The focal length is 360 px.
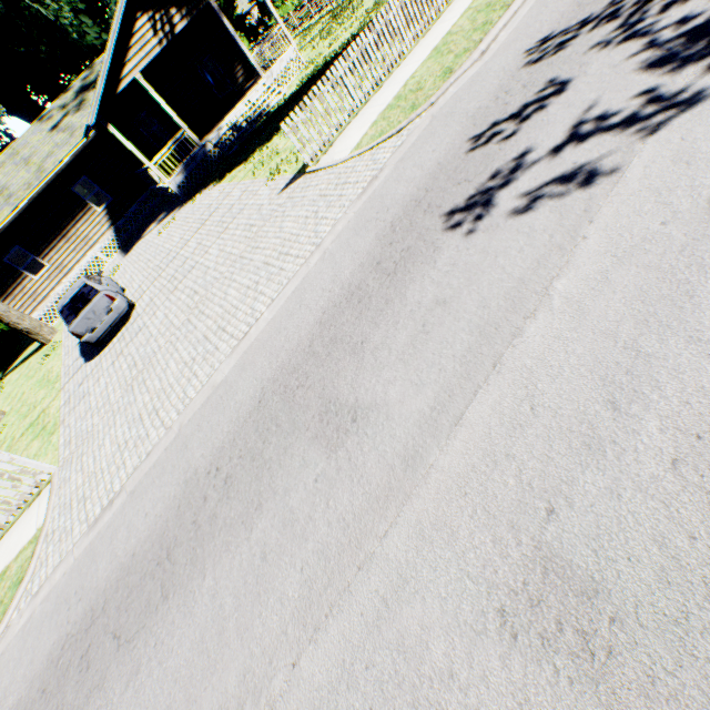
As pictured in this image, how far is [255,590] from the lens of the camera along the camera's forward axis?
3795 millimetres

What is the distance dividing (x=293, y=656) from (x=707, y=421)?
12.7ft

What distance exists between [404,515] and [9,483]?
9.67 m

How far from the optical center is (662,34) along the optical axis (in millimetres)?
4871

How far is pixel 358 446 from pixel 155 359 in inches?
277

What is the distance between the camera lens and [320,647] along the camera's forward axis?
314cm

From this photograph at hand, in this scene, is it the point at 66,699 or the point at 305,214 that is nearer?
the point at 66,699

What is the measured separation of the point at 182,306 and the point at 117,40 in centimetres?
1369

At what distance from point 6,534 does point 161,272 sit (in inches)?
349

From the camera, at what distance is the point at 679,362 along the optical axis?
9.12 feet

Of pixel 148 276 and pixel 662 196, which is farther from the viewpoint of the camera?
pixel 148 276

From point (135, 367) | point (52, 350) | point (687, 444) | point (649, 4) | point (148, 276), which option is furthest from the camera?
point (52, 350)

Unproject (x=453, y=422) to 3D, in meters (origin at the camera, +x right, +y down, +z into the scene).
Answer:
(0.99, 0.68, 3.57)

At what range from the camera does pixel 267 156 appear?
13430 millimetres

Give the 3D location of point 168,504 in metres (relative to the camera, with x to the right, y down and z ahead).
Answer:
(-2.87, 2.29, 5.45)

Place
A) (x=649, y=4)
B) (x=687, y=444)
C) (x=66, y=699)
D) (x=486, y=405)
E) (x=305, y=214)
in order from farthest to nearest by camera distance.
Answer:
(x=305, y=214) > (x=649, y=4) > (x=66, y=699) > (x=486, y=405) > (x=687, y=444)

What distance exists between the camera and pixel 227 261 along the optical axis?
9.83 metres

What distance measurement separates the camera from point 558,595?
2457 mm

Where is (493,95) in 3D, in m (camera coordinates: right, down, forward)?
(2.54, -4.76, 6.53)

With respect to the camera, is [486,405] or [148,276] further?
[148,276]

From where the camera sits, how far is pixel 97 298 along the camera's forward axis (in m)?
11.3

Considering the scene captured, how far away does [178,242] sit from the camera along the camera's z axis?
47.0 ft

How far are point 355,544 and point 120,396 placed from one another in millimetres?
8072
